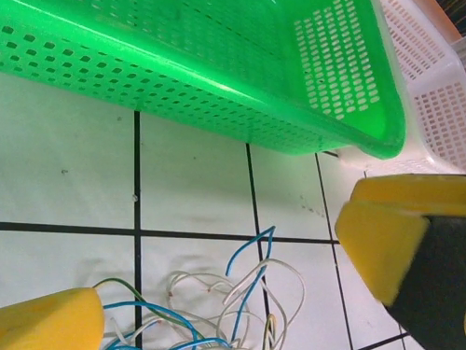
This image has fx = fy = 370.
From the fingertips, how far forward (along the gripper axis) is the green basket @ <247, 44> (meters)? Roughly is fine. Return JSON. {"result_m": 0.30}
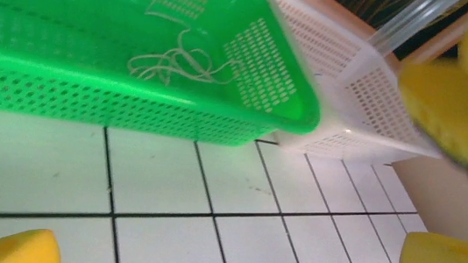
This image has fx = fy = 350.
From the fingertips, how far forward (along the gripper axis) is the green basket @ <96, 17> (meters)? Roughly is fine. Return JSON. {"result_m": 0.32}
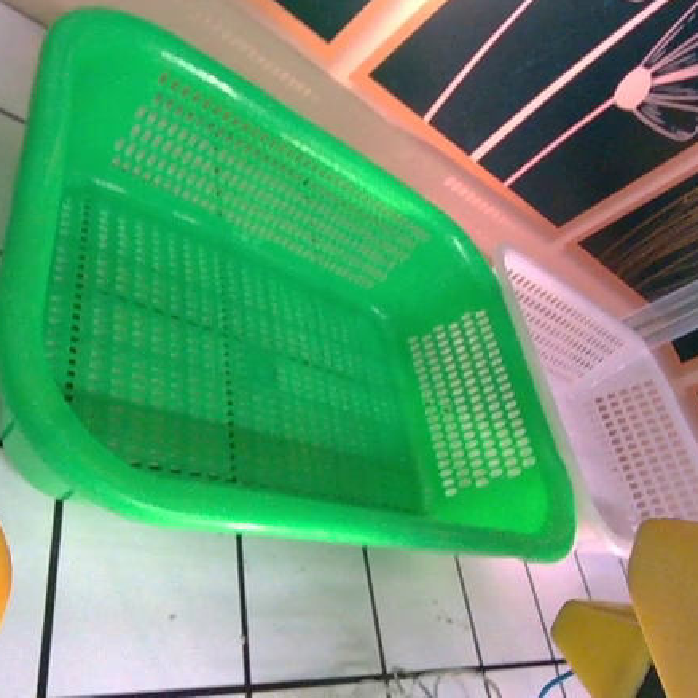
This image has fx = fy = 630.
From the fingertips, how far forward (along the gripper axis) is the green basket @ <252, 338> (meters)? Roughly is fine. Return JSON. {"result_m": 0.30}
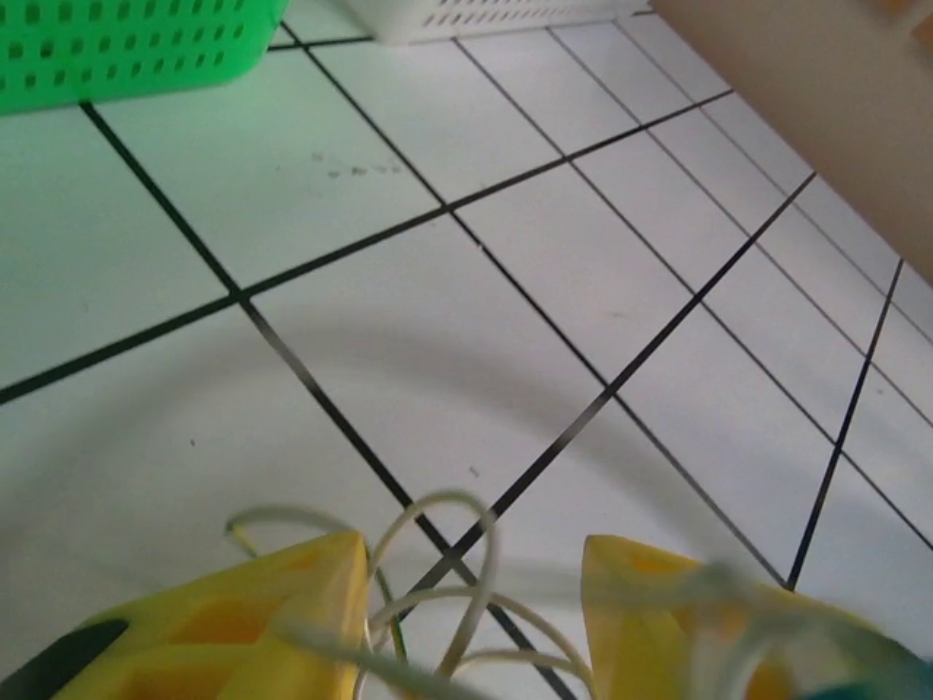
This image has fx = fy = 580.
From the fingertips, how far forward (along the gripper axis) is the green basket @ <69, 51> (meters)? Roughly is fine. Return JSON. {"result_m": 0.11}
